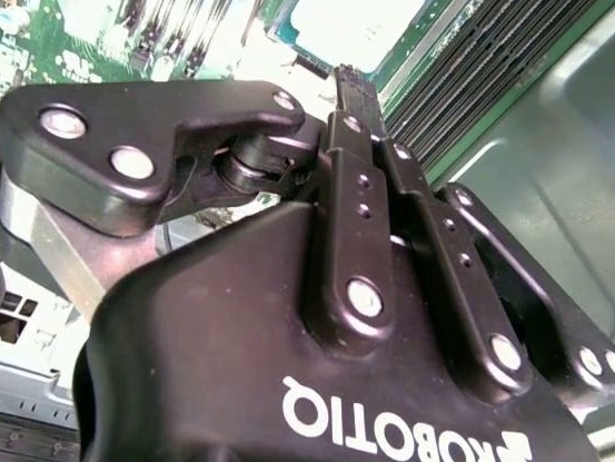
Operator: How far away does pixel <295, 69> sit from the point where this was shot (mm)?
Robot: 196 mm
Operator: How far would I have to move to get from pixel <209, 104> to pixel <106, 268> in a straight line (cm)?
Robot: 4.3 cm
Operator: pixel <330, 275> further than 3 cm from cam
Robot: Yes
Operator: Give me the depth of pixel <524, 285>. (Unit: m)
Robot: 0.098 m
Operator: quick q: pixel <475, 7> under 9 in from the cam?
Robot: Yes
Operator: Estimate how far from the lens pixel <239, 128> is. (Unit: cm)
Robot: 9.6 cm
